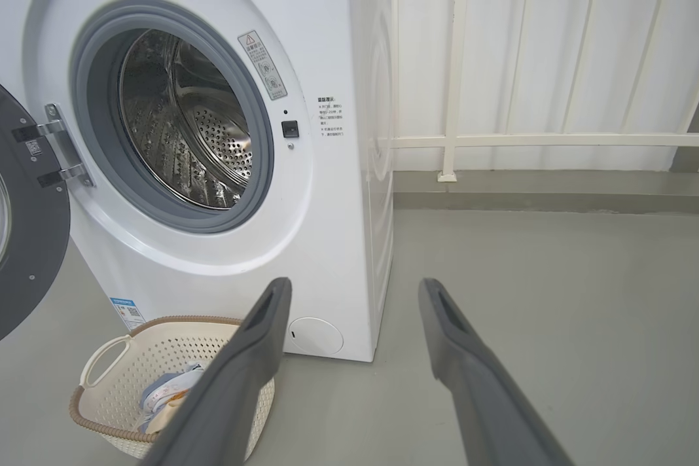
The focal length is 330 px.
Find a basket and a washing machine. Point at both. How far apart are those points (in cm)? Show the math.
Basket: at (177, 339), depth ≈ 62.0 cm
Washing machine: at (148, 159), depth ≈ 59.6 cm
Offset across the image ≈ 34.1 cm
Depth offset = 62.0 - 59.6 = 2.4 cm
Distance = sqrt(offset across the image^2 + depth offset^2) = sqrt(34.1^2 + 2.4^2) = 34.2 cm
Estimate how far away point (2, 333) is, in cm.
46.3
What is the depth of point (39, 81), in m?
0.47
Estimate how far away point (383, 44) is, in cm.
51.8
